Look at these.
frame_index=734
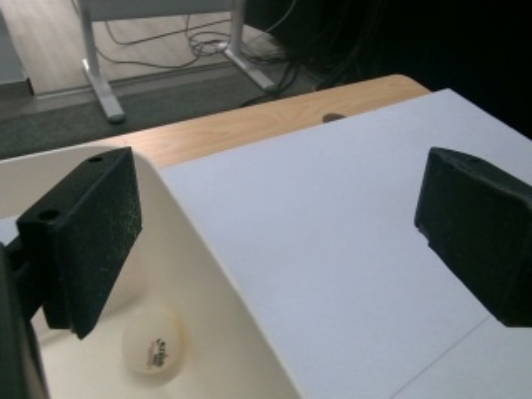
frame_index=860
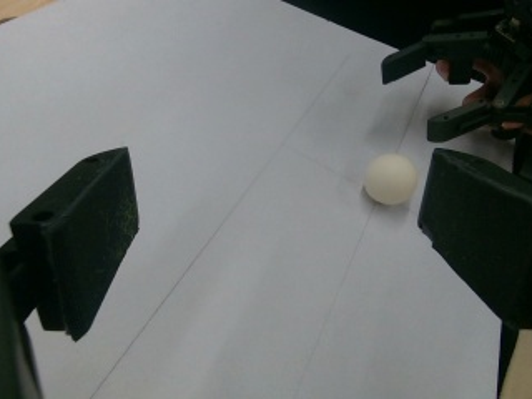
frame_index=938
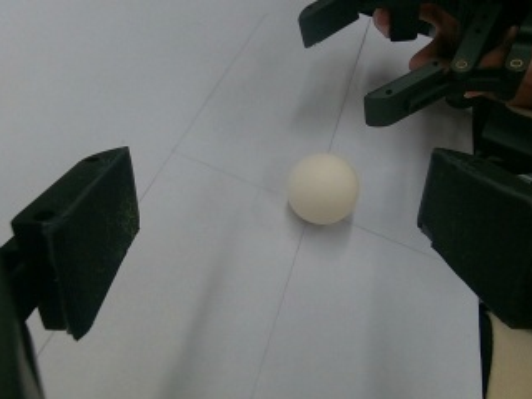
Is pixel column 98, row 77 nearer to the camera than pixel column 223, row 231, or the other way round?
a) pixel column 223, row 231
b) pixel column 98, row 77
a)
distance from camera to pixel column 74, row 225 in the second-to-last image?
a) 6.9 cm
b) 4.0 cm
a)
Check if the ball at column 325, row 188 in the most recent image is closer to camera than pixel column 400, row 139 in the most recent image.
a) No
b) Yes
b)
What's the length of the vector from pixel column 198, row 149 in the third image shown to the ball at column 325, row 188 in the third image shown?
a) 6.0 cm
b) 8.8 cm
b)
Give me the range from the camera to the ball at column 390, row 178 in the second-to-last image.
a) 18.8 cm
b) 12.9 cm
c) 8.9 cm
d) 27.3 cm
d)
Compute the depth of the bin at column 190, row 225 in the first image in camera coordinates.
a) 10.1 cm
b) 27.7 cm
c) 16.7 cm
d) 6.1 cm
c)
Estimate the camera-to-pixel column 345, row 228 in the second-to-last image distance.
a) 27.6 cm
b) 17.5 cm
a)
